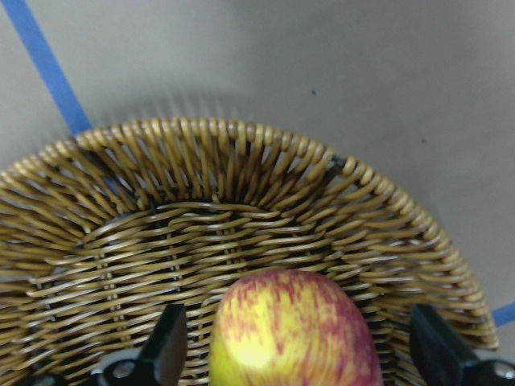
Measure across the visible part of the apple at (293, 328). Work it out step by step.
True size ~ 6.2 cm
Endpoints: (213, 328), (368, 328)
Apparent size = 368 - 213 = 155 px
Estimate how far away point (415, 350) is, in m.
0.133
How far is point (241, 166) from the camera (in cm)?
15.5
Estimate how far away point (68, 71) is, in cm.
17.0
